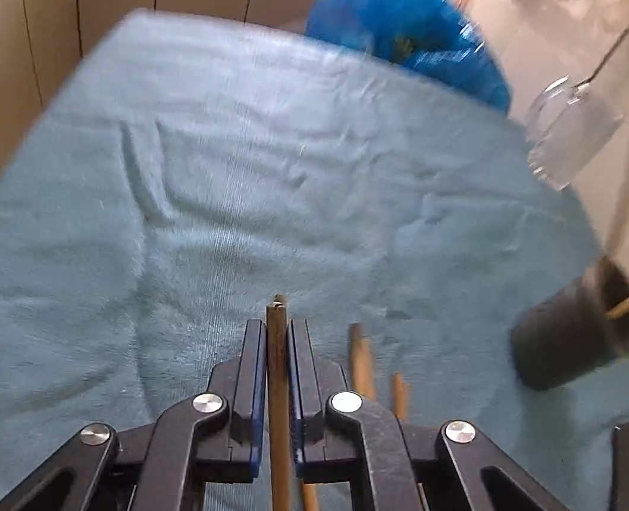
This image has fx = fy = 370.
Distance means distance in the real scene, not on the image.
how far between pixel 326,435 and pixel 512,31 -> Approx. 42.5 in.
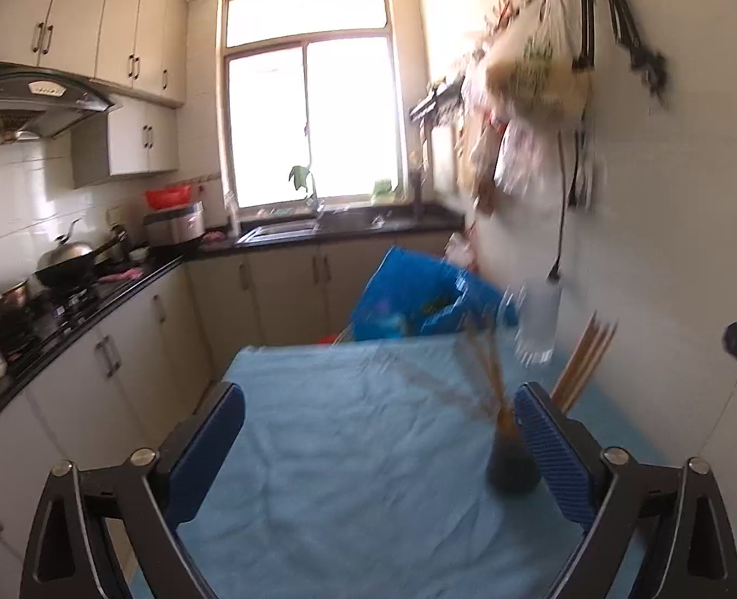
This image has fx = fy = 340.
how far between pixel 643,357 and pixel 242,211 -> Approx. 88.8 in.
